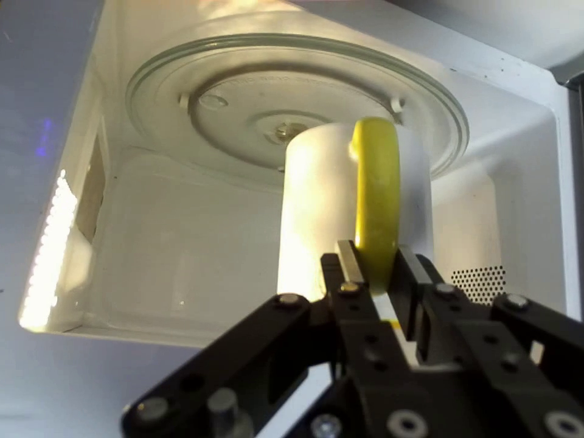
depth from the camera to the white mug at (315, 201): 18.5 centimetres
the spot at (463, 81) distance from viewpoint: 26.6 centimetres
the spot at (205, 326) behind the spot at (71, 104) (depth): 28.4 centimetres
